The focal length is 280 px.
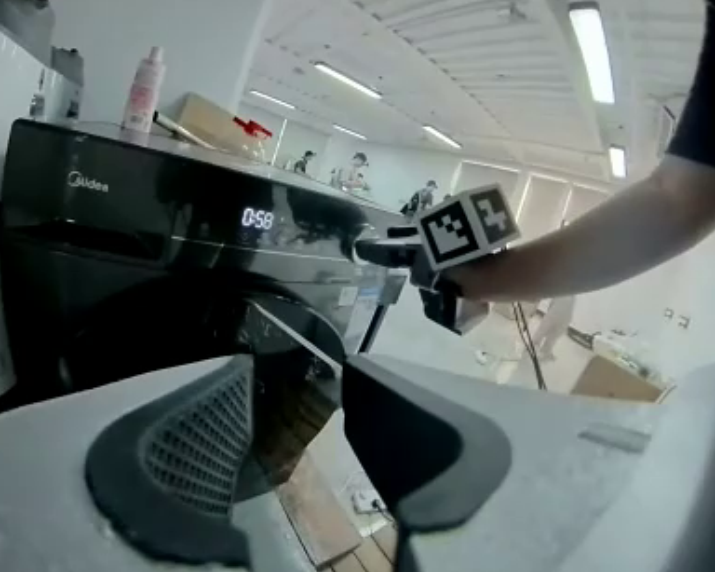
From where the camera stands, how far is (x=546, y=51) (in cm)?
183.1

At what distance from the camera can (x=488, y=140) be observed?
4728mm

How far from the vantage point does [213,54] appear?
112.6 cm

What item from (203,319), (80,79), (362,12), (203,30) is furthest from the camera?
(362,12)

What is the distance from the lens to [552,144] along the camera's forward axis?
397.4cm

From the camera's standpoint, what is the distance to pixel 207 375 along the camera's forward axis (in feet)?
0.306

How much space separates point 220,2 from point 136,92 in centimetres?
129.6

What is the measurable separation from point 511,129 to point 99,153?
5.327m

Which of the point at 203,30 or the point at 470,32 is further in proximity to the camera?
the point at 470,32

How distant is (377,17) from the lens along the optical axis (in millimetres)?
2059

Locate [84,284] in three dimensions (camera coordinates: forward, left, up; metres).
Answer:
(0.228, 0.295, -0.015)

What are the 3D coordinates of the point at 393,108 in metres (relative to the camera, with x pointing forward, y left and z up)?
(4.598, -0.785, 3.214)

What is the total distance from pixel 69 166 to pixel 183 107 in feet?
4.946

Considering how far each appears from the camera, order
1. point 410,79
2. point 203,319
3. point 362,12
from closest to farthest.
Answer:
point 203,319
point 362,12
point 410,79

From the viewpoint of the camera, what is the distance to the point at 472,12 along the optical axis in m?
1.649

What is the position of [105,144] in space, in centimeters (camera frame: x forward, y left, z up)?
(18.8, 25.1, 13.2)

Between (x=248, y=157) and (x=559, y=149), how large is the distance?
5.125m

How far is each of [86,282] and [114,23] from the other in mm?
1639

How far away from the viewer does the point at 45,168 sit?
0.526 ft

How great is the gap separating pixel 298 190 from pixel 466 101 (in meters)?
4.354

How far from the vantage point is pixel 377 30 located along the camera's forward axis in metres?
2.252

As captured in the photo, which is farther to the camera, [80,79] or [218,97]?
[218,97]
